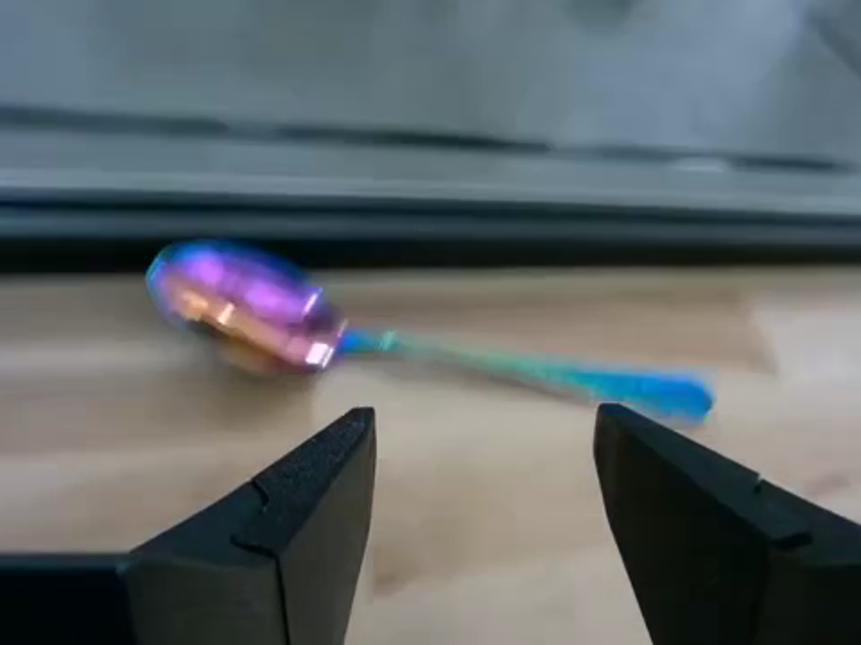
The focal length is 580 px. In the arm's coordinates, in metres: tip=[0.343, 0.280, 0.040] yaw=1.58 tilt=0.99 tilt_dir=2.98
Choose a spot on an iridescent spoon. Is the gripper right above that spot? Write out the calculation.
Iridescent spoon: at (228, 292)
Going straight down, the gripper lands at: (424, 515)
Error right in the image ~ -0.058 m
Error up in the image ~ 0.047 m
Image right, in the arm's axes = (cos(yaw), sin(yaw)) = (cos(1.58), sin(1.58)) = (-0.009, 1.000)
Image up, in the arm's axes = (-sin(yaw), cos(yaw)) = (-1.000, -0.009)
Move = error right * image right + error up * image up = -0.058 * (-0.009, 1.000) + 0.047 * (-1.000, -0.009) = (-0.046, -0.058) m
Goal = tip + move = (0.343, 0.280) + (-0.046, -0.058) = (0.297, 0.222) m
Length of the move = sqrt((-0.046)**2 + (-0.058)**2) = 0.074 m
Lined up (within 0.02 m)? 0.074 >= 0.02, so no
